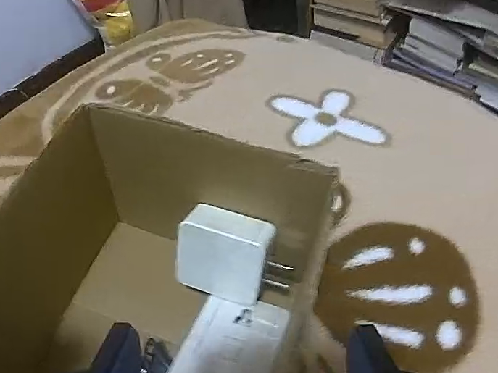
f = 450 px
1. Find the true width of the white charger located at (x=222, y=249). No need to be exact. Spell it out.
five centimetres
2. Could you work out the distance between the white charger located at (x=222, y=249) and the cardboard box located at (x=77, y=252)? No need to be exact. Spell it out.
nine centimetres
